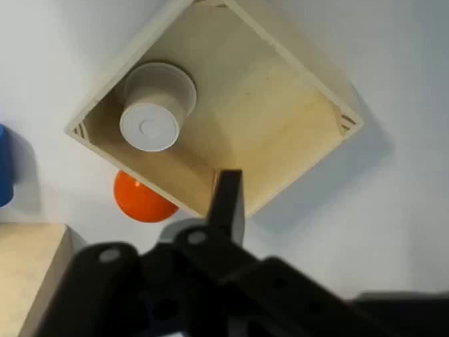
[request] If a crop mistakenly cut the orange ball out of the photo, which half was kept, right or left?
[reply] right
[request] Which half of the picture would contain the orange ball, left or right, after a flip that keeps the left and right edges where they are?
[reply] left
